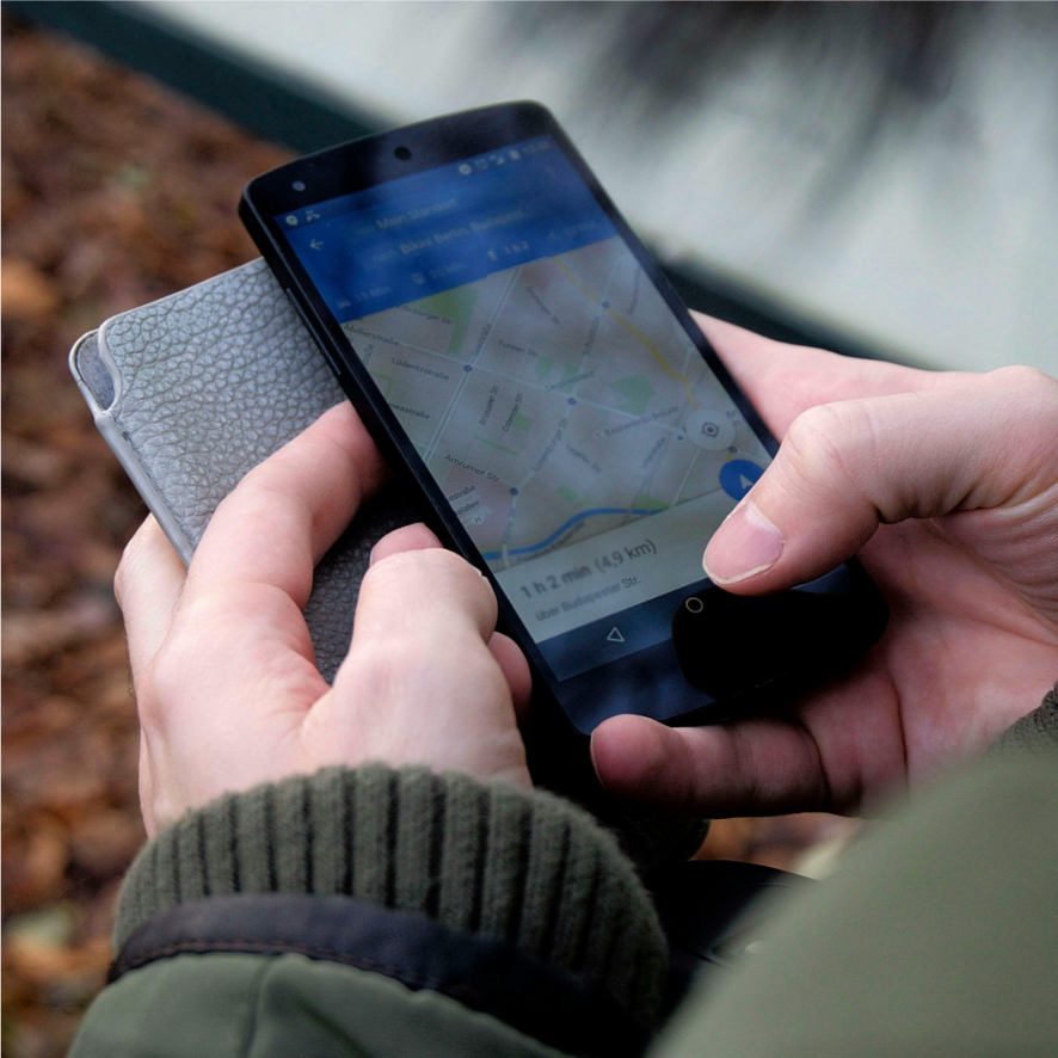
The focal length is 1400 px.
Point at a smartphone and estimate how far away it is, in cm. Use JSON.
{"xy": [546, 408], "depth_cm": 31.1}
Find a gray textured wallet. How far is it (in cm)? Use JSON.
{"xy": [237, 418], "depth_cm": 30.0}
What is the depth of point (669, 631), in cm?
30.0
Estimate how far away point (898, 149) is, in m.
0.36
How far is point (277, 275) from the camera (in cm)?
30.5
